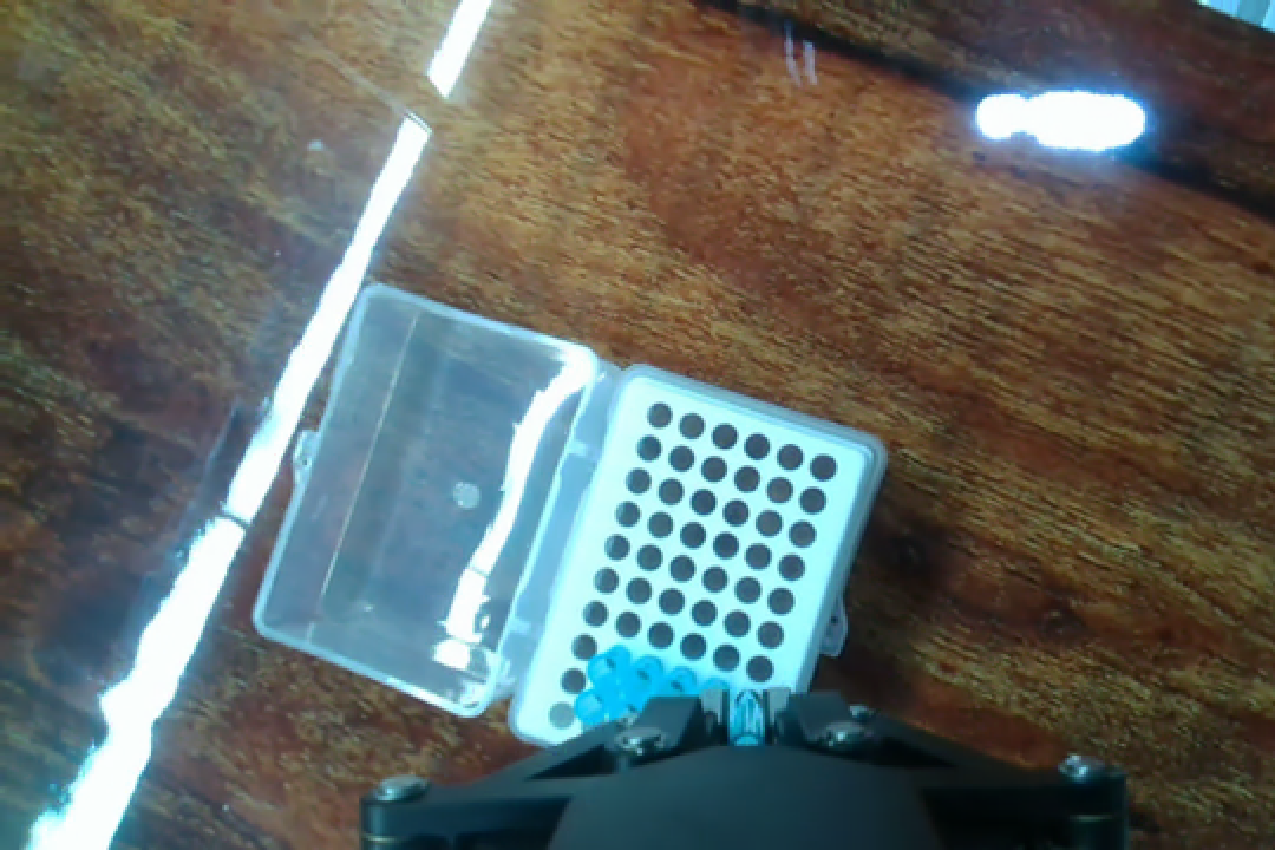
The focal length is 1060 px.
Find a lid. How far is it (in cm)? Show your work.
Location: (412, 556)
Edges: (374, 679), (488, 321)
Size in pixels = √((488 - 374)² + (679 - 321)²) = 376 px
Physical size ≈ 13.3 cm
Distance = focal length × physical size / size in pixels = 1060 × 13.3 / 376 = 37.5 cm
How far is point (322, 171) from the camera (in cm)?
39.3
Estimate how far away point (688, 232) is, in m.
0.38
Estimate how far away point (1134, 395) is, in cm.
37.0
